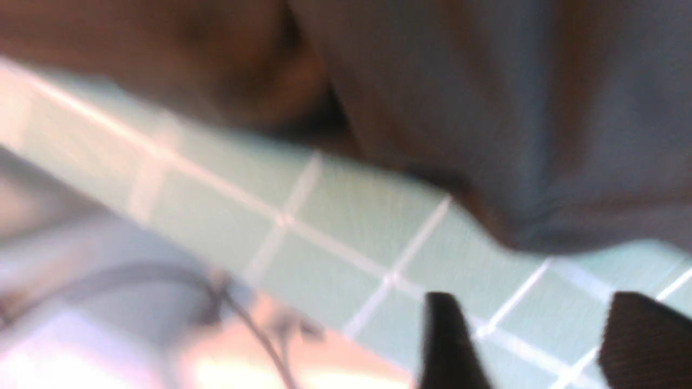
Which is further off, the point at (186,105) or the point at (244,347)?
The point at (244,347).

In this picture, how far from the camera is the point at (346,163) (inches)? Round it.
7 inches.

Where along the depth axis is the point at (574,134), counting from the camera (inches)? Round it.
6 inches.

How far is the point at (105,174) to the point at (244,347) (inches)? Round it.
6 inches.

